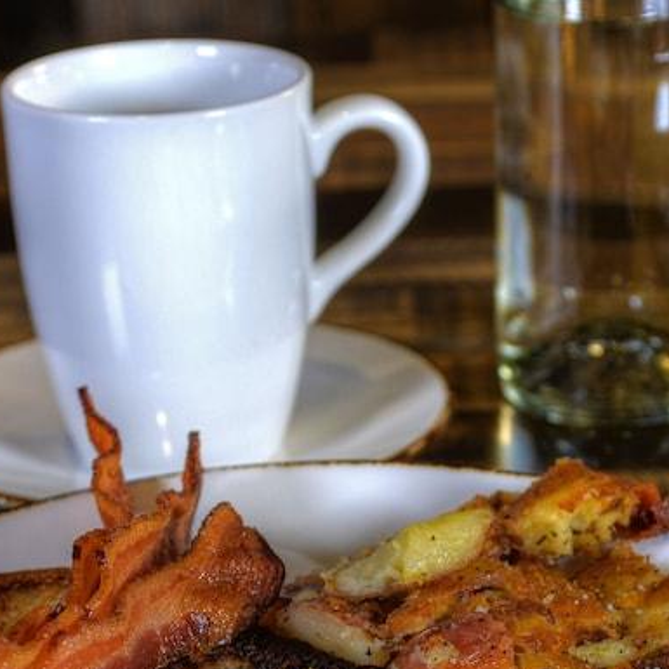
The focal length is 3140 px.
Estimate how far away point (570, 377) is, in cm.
98.5
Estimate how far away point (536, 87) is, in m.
0.96
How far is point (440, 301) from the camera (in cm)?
109.3
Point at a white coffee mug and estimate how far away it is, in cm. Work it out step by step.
Location: (185, 235)
Edges: (174, 468), (192, 40)
Span in the image = √((192 − 174)² + (468 − 40)²) = 428 px
Real span ≈ 12.4 cm
Distance from the camera = focal length × real span ÷ span in the image = 3140 × 12.4 ÷ 428 = 91.0 cm
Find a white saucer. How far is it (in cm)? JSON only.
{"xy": [39, 461], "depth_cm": 92.6}
